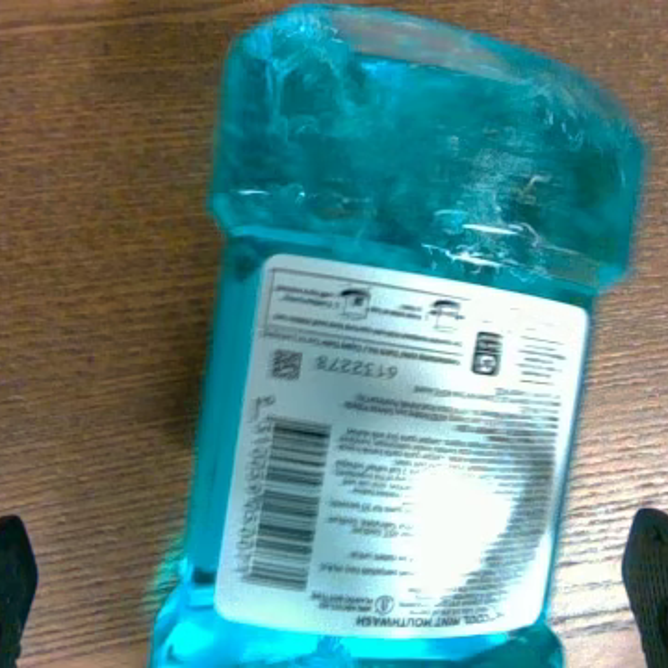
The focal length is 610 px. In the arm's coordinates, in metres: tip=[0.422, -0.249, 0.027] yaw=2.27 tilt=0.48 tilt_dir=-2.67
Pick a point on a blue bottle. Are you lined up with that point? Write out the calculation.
Blue bottle: pixel (433, 160)
Spot straight below the gripper: (328, 548)
Error right in the image ≈ 0.015 m
Error up in the image ≈ 0.062 m
Image right, in the arm's axes = (cos(yaw), sin(yaw)) = (cos(2.27), sin(2.27)) = (-0.644, 0.765)
Image up, in the arm's axes = (-sin(yaw), cos(yaw)) = (-0.765, -0.644)
Move = error right · image right + error up · image up = 0.015 · (-0.644, 0.765) + 0.062 · (-0.765, -0.644) = (-0.057, -0.028) m
New position = tip + move = (0.422, -0.249) + (-0.057, -0.028) = (0.365, -0.277) m
Length of the move = √((-0.057)² + (-0.028)²) = 0.064 m
Lined up (within 0.02 m)? 0.064 ≥ 0.02, so no
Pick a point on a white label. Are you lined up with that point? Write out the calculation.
White label: pixel (412, 383)
Spot straight below the gripper: (328, 548)
Error right in the image ≈ 0.012 m
Error up in the image ≈ 0.027 m
Image right, in the arm's axes = (cos(yaw), sin(yaw)) = (cos(2.27), sin(2.27)) = (-0.644, 0.765)
Image up, in the arm's axes = (-sin(yaw), cos(yaw)) = (-0.765, -0.644)
Move = error right · image right + error up · image up = 0.012 · (-0.644, 0.765) + 0.027 · (-0.765, -0.644) = (-0.028, -0.008) m
New position = tip + move = (0.422, -0.249) + (-0.028, -0.008) = (0.394, -0.257) m
Length of the move = √((-0.028)² + (-0.008)²) = 0.029 m
Lined up (within 0.02 m)? 0.029 ≥ 0.02, so no
